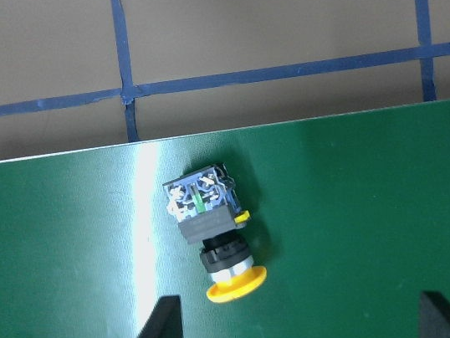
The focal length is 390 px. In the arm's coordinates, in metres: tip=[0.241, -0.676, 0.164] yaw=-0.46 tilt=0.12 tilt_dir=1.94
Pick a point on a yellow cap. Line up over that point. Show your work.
Yellow cap: pixel (222, 291)
Where the gripper would land: (300, 250)
Gap right in the picture ~ -0.047 m
Gap up in the picture ~ -0.021 m
Picture right, in the arm's axes = (cos(yaw), sin(yaw)) = (cos(-0.46), sin(-0.46)) = (0.896, -0.444)
Picture up, in the arm's axes = (-sin(yaw), cos(yaw)) = (0.444, 0.896)
Move = gap right * picture right + gap up * picture up = -0.047 * (0.896, -0.444) + (-0.021) * (0.444, 0.896) = (-0.051, 0.002) m
New position = tip + move = (0.241, -0.676) + (-0.051, 0.002) = (0.190, -0.674) m
Length of the move = sqrt((-0.051)**2 + 0.002**2) = 0.051 m
Lined up to begin with (within 0.02 m)? 0.051 >= 0.02, so no
